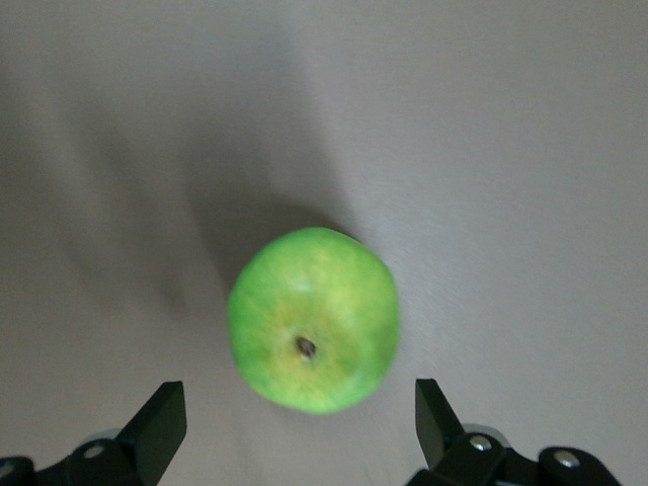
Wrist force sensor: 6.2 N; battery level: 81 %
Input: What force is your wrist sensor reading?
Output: 6.2 N
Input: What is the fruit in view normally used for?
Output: It is normally eaten as food.
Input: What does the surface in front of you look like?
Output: A plain, light grey surface
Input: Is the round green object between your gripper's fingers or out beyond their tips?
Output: The round green object is on the surface, out beyond the tips of your gripper's fingers.
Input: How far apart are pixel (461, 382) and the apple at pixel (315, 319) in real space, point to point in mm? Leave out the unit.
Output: 120
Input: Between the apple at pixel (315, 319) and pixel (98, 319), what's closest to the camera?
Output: apple at pixel (315, 319)
